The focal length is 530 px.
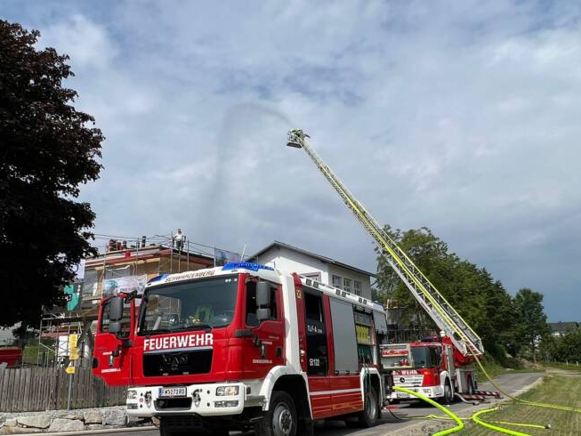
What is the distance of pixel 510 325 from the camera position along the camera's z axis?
6744 centimetres

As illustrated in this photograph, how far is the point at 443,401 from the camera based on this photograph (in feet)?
69.2

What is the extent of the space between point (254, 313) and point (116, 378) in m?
2.80

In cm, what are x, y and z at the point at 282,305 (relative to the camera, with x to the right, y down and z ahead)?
(-14, 159, 962)

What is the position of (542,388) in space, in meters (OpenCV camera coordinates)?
(13.48, 9.12, 27.69)

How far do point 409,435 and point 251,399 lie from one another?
3.61m

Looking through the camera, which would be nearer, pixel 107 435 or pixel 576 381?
pixel 107 435

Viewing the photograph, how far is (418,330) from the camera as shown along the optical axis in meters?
48.3

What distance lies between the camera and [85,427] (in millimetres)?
14500

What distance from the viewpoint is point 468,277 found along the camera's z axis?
49356 mm

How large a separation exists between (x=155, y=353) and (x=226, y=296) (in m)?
1.50

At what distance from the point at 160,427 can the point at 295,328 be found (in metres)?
2.83

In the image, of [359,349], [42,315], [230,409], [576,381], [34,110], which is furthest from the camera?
[576,381]

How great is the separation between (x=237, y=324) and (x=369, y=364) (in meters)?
5.92

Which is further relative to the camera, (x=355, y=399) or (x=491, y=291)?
(x=491, y=291)

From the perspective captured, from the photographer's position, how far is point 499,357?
207ft

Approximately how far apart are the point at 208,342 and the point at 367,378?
5808mm

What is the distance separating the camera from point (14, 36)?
1608 centimetres

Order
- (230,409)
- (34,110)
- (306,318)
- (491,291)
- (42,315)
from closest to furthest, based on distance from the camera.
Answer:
(230,409)
(306,318)
(34,110)
(42,315)
(491,291)

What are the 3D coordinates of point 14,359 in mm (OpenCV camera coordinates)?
(-15069, 7727, 29880)

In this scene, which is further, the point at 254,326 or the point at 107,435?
the point at 107,435

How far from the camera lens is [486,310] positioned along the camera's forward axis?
5031 cm

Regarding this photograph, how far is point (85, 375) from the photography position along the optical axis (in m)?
15.6
